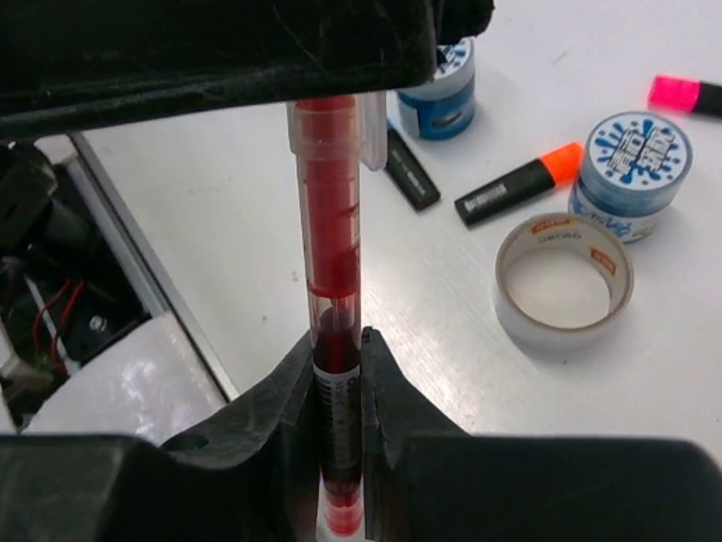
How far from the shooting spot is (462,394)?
0.372 meters

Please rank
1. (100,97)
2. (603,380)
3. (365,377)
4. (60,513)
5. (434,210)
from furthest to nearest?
(434,210) > (603,380) > (365,377) > (100,97) > (60,513)

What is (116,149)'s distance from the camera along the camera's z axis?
520mm

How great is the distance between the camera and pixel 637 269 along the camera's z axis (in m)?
0.385

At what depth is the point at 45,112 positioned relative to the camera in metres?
0.074

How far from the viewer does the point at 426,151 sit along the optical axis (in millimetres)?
456

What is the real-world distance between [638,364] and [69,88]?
0.371 m

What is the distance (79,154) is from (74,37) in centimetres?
51.1

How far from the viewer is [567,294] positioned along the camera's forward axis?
38.6cm

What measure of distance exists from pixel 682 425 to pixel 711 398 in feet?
0.086

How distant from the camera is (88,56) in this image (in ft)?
0.243

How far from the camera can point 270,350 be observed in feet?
1.343

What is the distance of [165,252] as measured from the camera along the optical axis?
0.462 metres

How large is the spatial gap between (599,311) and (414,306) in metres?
0.128

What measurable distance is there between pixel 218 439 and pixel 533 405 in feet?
1.056

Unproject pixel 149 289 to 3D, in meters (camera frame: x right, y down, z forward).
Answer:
(-0.171, 0.015, 0.443)

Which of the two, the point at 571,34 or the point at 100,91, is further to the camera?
the point at 571,34

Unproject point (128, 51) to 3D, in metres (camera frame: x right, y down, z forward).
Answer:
(-0.031, -0.029, 0.072)

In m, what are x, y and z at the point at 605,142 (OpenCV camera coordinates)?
(0.158, -0.083, 0.352)

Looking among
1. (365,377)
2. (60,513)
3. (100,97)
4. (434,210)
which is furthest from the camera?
(434,210)

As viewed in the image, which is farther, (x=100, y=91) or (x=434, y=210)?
(x=434, y=210)

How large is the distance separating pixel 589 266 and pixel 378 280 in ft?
0.502

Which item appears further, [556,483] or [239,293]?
[239,293]
